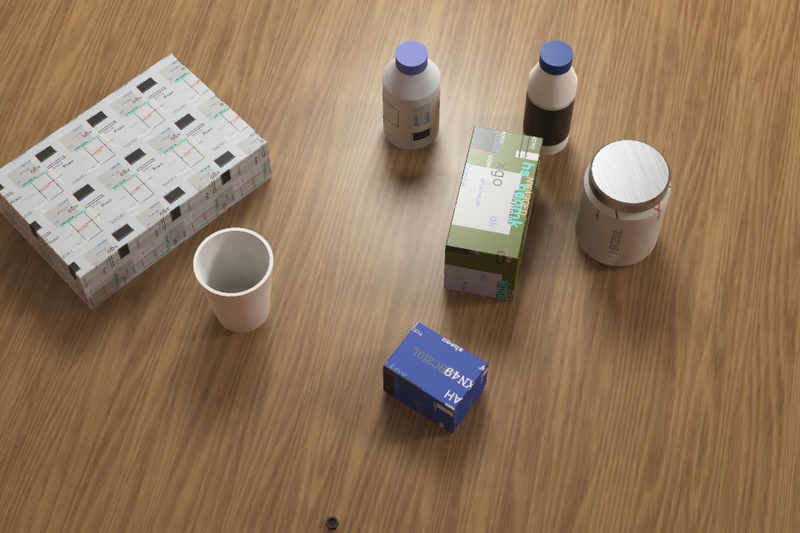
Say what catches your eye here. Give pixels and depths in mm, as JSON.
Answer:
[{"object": "box", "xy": [435, 377], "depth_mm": 1217}]

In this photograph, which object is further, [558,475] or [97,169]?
[97,169]

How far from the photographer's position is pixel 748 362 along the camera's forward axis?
4.191 ft

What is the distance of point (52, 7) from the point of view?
1.49 metres

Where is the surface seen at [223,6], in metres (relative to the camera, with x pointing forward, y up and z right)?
(1.493, 0.272, -0.184)

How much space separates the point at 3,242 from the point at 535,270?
50.0 cm

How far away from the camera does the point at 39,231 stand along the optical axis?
4.210 ft

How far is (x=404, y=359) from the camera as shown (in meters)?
1.23

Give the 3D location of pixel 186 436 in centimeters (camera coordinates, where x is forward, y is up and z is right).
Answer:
(124.3, -14.8, -18.6)

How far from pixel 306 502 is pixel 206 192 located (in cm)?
30.4

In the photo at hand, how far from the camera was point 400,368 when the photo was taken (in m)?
1.22

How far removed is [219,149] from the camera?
1.33 m

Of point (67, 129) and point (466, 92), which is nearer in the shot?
point (67, 129)

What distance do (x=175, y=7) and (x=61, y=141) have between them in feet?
0.78

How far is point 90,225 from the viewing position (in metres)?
1.29

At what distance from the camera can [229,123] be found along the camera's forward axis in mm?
1343

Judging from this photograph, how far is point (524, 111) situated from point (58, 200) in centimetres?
44.6
